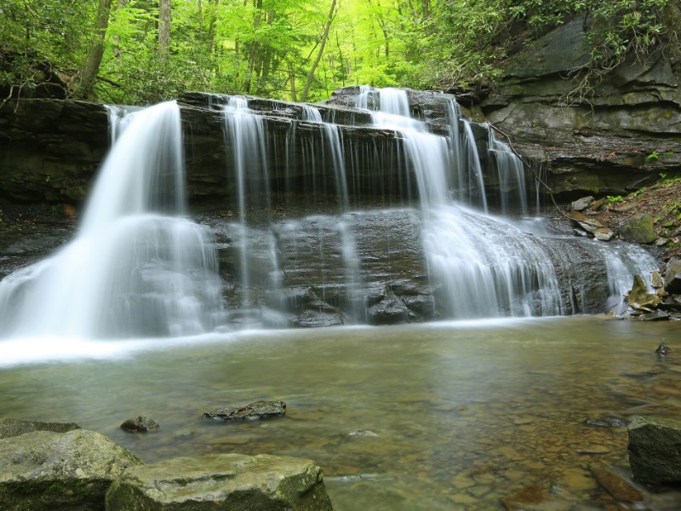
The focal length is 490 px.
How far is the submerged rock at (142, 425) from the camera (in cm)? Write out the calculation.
Opposite edges: (120, 425), (159, 425)
Actual size ≈ 25.1 cm
Size in the image = 159 − 120 = 39 px
Distance = focal length × actual size / size in the image = 490 × 25.1 / 39 = 315.4 cm
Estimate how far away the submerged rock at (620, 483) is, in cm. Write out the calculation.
Opposite edges: (590, 465), (642, 500)
Actual size ≈ 28.6 cm
Size in the image = √((642 − 590)² + (500 − 465)²) = 63 px
Distance = focal length × actual size / size in the image = 490 × 28.6 / 63 = 222.4 cm
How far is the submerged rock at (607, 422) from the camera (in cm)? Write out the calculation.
Opposite edges: (583, 422), (625, 422)
Actual size ≈ 25.7 cm
Size in the image = 625 − 583 = 42 px
Distance = focal length × actual size / size in the image = 490 × 25.7 / 42 = 299.8 cm
